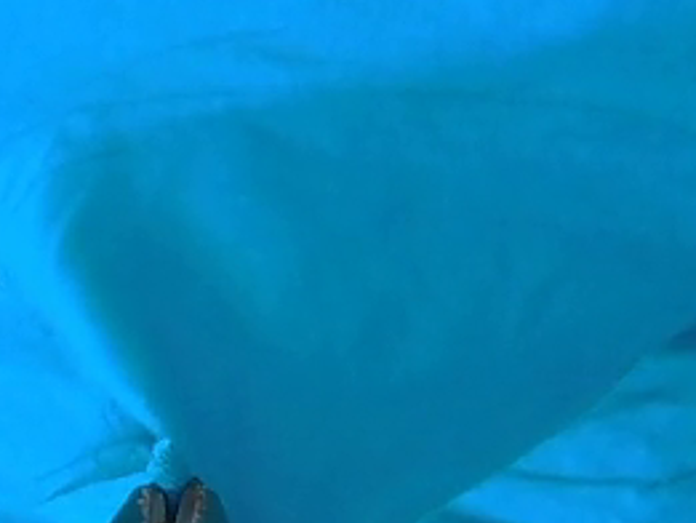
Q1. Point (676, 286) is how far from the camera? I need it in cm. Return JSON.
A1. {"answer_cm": 23.2}

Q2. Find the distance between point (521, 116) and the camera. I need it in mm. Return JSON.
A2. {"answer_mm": 246}

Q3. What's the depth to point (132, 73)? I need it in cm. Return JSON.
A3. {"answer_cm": 29.1}

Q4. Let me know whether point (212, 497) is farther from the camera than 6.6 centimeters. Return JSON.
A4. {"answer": true}

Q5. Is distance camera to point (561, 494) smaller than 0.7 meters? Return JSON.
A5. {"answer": true}

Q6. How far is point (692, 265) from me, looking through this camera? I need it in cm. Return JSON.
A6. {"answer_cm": 23.3}

